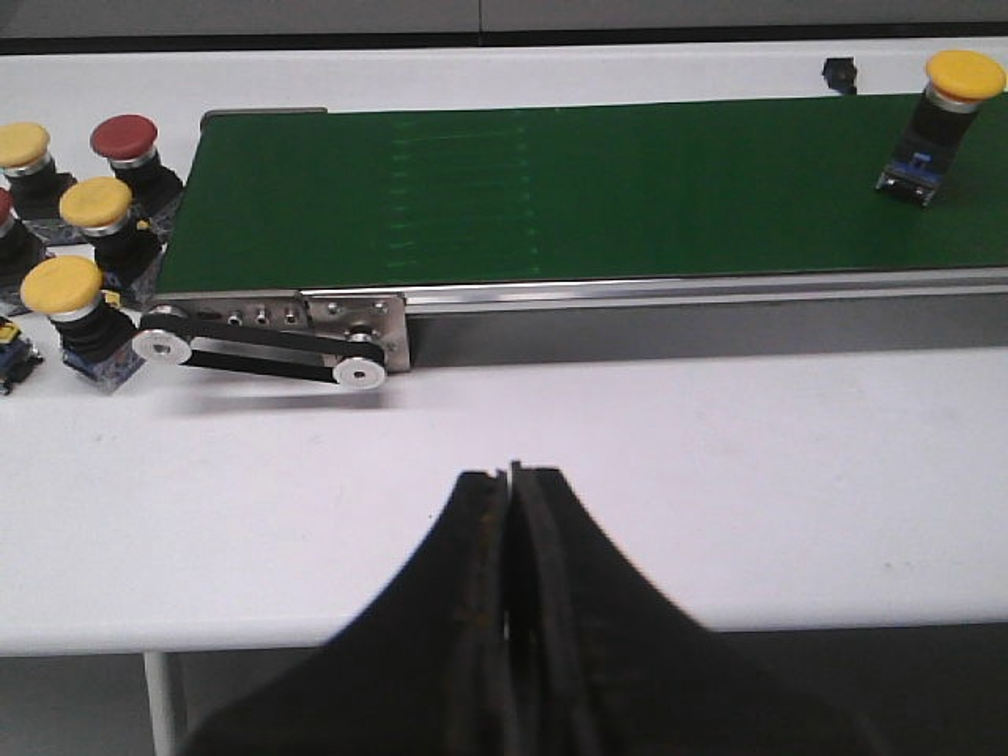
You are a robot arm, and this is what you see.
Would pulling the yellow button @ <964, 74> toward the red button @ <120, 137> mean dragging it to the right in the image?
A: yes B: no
B
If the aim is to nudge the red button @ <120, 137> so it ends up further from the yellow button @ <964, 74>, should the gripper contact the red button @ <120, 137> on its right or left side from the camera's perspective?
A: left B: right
B
